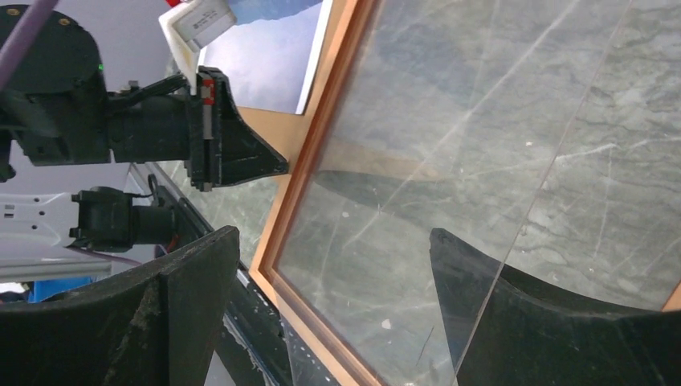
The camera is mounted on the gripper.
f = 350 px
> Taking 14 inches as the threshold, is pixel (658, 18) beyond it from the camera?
no
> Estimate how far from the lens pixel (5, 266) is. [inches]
about 26.6 inches
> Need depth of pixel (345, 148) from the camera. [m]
about 0.349 metres
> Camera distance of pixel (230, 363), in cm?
about 43.7 centimetres
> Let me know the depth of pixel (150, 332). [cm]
about 8.4 centimetres
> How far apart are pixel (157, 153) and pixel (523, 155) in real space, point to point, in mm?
about 280 millimetres
